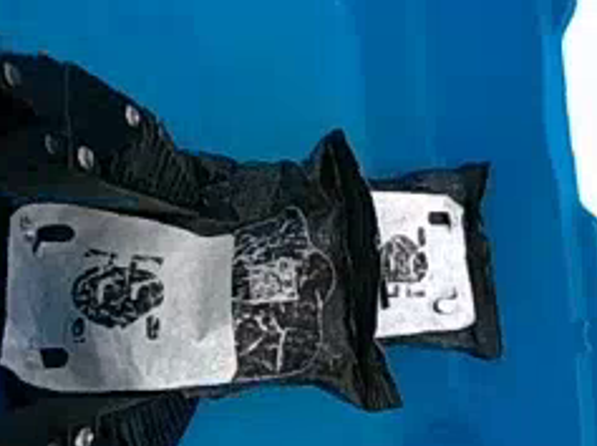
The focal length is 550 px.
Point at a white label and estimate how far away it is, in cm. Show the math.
Pixel: (426, 303)
Edges: (423, 194), (425, 330)
Apparent span = sqrt((425 - 423)**2 + (330 - 194)**2) = 136 px
True span ~ 5.8 cm
Depth = focal length * true span / apparent span = 550 * 5.8 / 136 = 23.5 cm
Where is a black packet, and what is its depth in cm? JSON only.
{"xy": [313, 230], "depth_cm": 18.3}
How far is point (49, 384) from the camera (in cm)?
15.9
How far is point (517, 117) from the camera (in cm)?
23.4
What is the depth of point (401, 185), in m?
0.233
